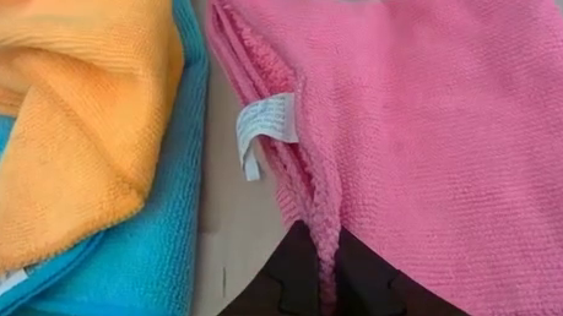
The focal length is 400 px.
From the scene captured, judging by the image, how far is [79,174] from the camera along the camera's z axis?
0.171 meters

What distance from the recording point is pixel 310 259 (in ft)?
0.264

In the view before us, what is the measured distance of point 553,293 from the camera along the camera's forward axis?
117 mm

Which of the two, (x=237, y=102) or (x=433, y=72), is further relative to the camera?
(x=237, y=102)

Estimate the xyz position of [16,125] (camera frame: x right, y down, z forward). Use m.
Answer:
(-0.124, -0.015, 0.187)

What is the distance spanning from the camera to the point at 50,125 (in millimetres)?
181

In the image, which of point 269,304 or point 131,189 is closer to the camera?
point 269,304

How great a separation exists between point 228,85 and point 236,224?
73 millimetres

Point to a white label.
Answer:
(264, 124)

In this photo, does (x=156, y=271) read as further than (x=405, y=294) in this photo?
Yes

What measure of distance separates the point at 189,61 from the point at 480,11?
0.436ft

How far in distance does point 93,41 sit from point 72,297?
0.352 feet

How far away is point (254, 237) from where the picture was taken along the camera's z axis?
6.64 inches

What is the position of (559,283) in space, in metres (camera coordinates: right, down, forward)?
(0.084, 0.038, 0.118)

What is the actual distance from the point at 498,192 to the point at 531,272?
1.07 inches

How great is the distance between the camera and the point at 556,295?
117 millimetres

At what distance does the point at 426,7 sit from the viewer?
16.8 cm

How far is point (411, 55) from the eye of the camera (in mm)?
163
